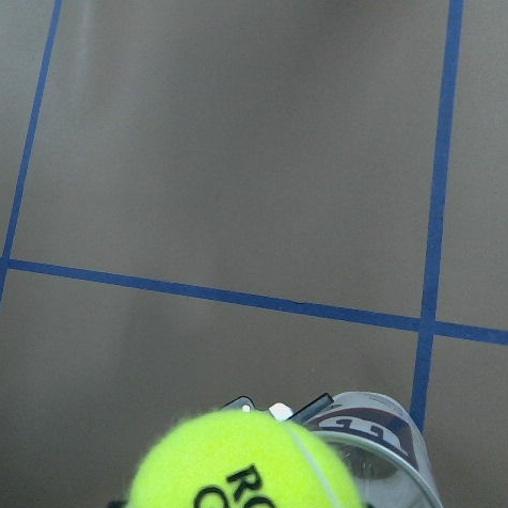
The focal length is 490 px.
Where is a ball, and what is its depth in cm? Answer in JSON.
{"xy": [226, 461], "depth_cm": 10.6}
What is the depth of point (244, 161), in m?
0.431
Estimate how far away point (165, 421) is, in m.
0.422
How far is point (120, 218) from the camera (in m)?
0.470
